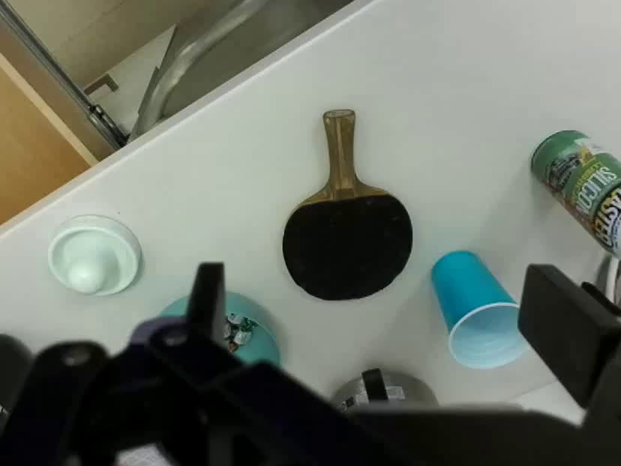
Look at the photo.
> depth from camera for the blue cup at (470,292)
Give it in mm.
The depth is 639 mm.
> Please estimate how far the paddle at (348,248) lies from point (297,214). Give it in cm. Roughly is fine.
Around 8 cm.
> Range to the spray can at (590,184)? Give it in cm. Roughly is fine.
Estimated at 55 cm.
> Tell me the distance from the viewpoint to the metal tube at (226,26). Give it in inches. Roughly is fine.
23 in from the camera.
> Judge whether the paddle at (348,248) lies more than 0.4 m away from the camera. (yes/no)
yes
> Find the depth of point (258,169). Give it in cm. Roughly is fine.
It's about 60 cm away.
